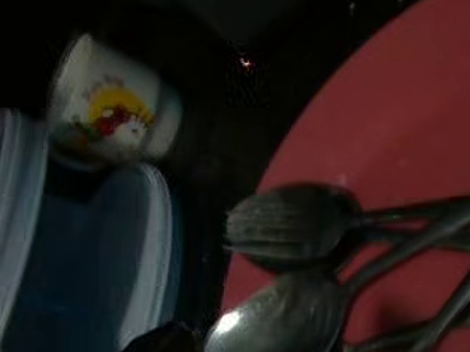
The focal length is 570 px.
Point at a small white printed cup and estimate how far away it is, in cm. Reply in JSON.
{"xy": [111, 105], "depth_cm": 41.3}
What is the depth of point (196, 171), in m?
0.404
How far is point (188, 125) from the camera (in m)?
0.441
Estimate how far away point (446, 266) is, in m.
0.184
